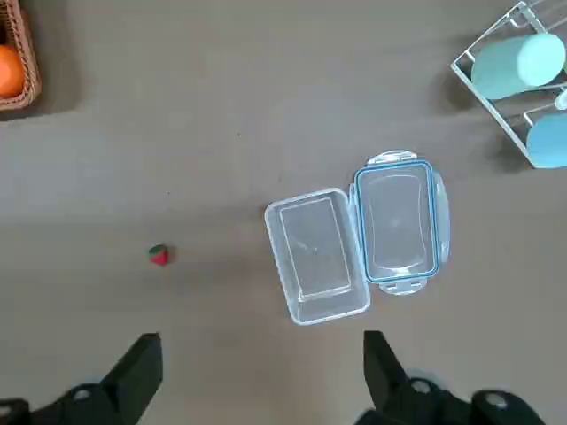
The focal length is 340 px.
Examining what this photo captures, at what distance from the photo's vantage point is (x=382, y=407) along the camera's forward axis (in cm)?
9.2

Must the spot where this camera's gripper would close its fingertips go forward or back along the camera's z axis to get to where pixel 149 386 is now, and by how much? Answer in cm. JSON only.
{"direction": "back", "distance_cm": 2.9}

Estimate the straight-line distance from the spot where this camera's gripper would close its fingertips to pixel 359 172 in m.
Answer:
0.441

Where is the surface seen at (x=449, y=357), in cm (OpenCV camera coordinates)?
(29.8, 25.9, 61.5)

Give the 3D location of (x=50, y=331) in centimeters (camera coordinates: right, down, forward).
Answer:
(-43.2, 21.7, 62.7)

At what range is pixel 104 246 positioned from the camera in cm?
60.0

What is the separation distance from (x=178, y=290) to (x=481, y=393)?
577mm

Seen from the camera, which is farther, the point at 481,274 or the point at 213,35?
the point at 481,274

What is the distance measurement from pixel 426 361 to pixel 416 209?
0.923 ft

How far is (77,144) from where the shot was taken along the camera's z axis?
57.4cm

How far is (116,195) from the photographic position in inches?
23.05

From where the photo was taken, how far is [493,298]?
596 mm

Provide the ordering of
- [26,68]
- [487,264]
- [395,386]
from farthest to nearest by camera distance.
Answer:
[487,264] → [26,68] → [395,386]

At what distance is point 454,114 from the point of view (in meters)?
0.551

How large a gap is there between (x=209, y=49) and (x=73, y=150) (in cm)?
28.6

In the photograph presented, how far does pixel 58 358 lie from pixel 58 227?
0.822 feet

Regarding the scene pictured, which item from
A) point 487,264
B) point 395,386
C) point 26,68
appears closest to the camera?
point 395,386

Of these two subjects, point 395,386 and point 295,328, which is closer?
point 395,386

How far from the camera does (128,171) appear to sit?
1.899 feet

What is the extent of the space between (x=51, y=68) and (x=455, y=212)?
2.325ft

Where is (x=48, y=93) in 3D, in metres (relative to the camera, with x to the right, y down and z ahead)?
(-0.390, -0.200, 0.562)

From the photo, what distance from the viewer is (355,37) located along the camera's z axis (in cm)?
53.7

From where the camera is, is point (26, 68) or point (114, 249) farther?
point (114, 249)

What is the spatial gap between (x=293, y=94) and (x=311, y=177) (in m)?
0.137

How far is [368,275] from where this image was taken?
58.3 centimetres

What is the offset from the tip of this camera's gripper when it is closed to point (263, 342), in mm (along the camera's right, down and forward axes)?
(-30, 178, 464)

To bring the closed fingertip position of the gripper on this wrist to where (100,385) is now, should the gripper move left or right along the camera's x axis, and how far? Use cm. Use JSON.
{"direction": "left", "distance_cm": 4.8}
